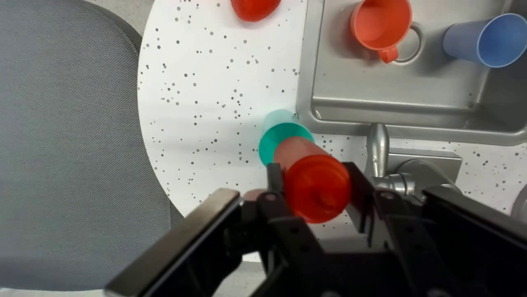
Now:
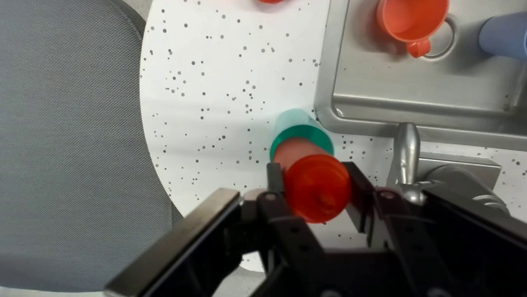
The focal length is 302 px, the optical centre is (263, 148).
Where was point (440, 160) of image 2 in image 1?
[408, 155]
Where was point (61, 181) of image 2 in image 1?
[64, 186]
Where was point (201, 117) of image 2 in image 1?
[195, 123]
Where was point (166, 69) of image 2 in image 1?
[161, 81]
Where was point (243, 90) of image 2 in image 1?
[232, 97]
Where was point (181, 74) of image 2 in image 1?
[175, 86]
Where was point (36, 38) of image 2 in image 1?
[37, 53]
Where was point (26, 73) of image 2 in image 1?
[29, 86]
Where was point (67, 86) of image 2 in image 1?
[68, 97]
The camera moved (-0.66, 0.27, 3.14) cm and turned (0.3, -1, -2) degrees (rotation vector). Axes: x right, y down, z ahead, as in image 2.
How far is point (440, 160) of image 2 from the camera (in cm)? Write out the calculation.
Same point in image 1: (408, 155)
Lens distortion: small
With the camera's turn undone = (408, 155) rotated by (-0.3, 1, 2) degrees = (414, 162)
Disparity in x = 414 − 440 = -26 px
Pixels from centre = 414 − 263 = 151 px
Depth = (focal length × move right − pixels from centre × move ahead) / disparity = (302 × (-0.66) − 151 × 3.14) / (-26) = (-199.32 − 474.14) / (-26) = -673.46 / (-26) = 25.9 cm
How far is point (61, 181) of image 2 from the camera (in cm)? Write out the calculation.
Same point in image 1: (64, 186)
Lens distortion: small
With the camera's turn undone = (64, 186) rotated by (-0.3, 1, 2) degrees = (70, 180)
Disparity in x = 70 − 61 = 9 px, too small to triangulate
Depth ≈ 42.2 cm
